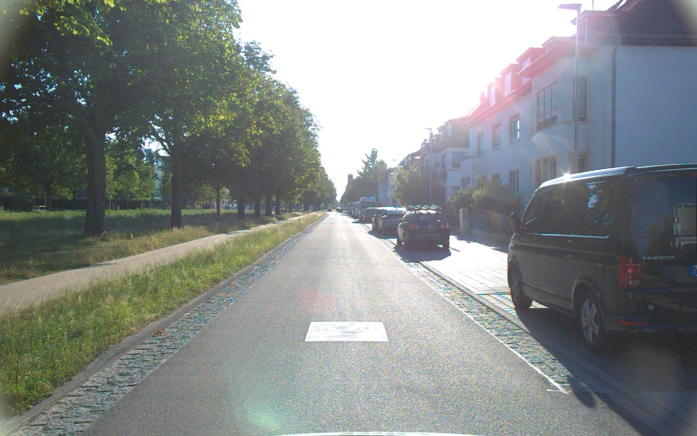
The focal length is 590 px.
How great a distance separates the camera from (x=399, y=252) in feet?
71.5

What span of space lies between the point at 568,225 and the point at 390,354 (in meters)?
2.87

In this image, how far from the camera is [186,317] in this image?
8738 millimetres

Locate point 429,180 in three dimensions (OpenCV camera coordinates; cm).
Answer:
(698, -295, 5405)

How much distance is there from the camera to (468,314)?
8913 millimetres

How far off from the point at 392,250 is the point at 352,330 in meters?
15.0

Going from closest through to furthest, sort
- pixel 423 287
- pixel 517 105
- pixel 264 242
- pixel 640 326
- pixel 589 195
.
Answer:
pixel 640 326 → pixel 589 195 → pixel 423 287 → pixel 264 242 → pixel 517 105

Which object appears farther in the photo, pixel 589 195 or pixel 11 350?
pixel 589 195

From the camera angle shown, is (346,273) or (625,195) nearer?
(625,195)

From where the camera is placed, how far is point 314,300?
1011cm

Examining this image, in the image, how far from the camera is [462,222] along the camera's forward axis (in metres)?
31.3

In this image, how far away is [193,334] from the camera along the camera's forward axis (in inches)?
296

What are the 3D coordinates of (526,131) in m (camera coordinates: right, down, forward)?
(9.23, -4.23, 31.43)

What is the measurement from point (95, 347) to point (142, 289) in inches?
162

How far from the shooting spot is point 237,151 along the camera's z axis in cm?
3345

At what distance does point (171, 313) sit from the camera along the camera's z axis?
8446mm

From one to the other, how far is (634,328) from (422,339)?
7.76ft

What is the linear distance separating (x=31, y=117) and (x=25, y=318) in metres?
11.7

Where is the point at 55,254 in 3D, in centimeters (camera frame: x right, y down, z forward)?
(-792, 100, 1555)

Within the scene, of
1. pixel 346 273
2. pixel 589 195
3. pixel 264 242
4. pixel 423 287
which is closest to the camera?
pixel 589 195

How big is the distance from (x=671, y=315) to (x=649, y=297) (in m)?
0.24

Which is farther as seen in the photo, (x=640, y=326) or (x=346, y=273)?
(x=346, y=273)

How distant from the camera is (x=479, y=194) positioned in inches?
1187
